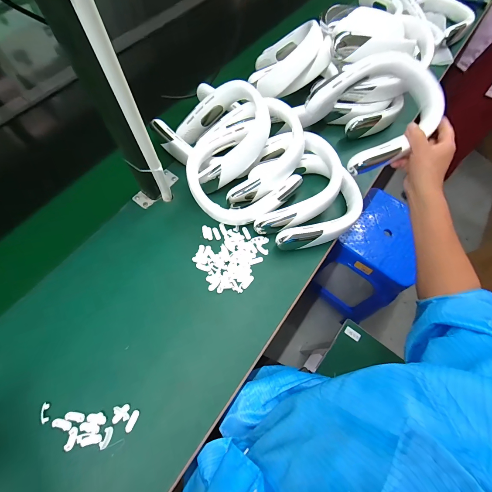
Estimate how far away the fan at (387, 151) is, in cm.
46.4
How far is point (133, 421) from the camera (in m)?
0.382
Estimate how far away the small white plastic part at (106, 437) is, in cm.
37.3
